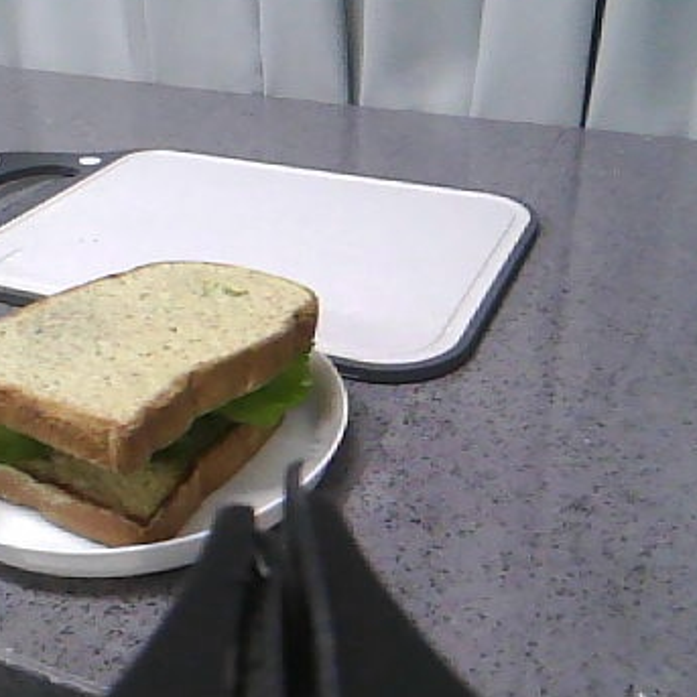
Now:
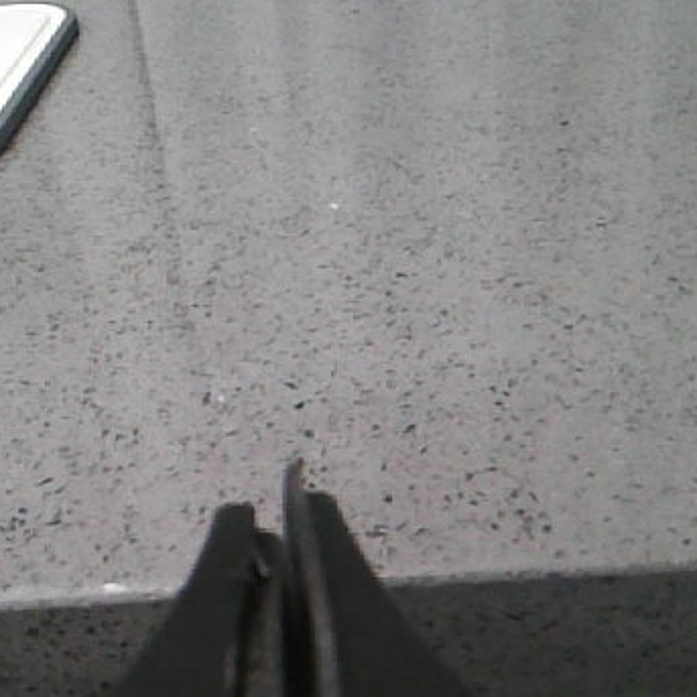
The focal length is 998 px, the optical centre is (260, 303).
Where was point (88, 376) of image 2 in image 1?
[531, 629]
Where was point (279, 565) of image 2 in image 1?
on the gripper
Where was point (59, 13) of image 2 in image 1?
[524, 214]
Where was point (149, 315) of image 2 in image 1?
[586, 585]
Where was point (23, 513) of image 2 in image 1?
out of view
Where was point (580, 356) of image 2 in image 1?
out of view
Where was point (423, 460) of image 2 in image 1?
out of view
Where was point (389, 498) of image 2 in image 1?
out of view
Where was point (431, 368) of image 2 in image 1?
out of view
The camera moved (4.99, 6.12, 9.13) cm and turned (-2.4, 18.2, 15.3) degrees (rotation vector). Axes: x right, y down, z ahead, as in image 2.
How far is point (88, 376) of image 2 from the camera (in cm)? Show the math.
In image 1: (531, 629)
Lens distortion: small
Corrected for the turn = (531, 629) rotated by (2.4, -18.2, -15.3) degrees = (276, 533)
Shift in x = 276 - 88 = 188 px
Pixels from centre = 276 - 260 = 16 px
Depth = (focal length * move right - pixels from centre * move ahead) / shift = (998 * 4.99 - 16 * 9.13) / 188 = (4980.02 - 146.08) / 188 = 4833.94 / 188 = 25.7 cm
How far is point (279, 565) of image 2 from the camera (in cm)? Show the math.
In image 1: it moves with the camera, so can't triangulate
Depth by eye ≈ 9.7 cm
